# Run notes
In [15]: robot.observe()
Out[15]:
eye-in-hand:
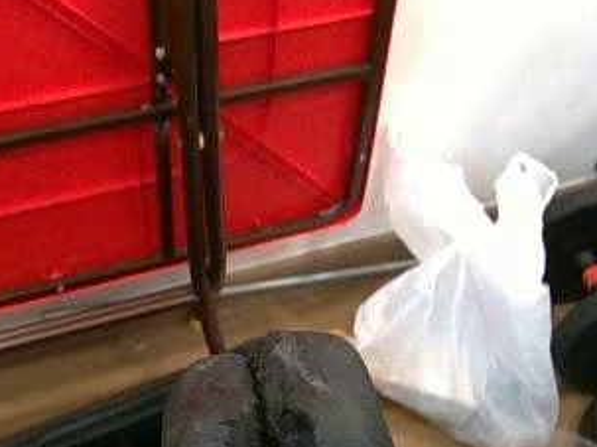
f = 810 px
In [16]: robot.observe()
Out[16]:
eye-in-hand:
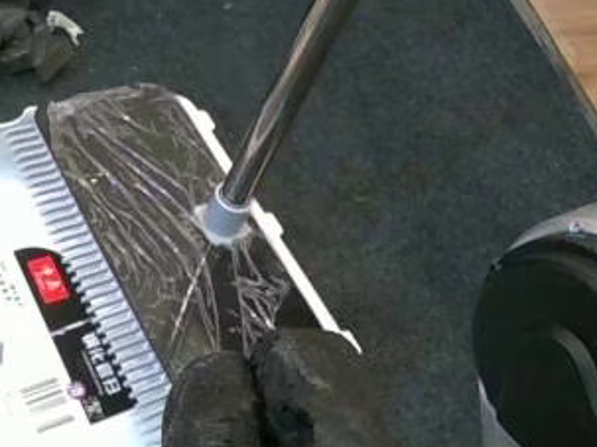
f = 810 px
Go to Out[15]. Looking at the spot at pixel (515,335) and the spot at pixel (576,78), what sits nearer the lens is the spot at pixel (515,335).
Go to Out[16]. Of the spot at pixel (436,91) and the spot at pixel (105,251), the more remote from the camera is the spot at pixel (436,91).
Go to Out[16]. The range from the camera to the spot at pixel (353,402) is 7.7 cm.
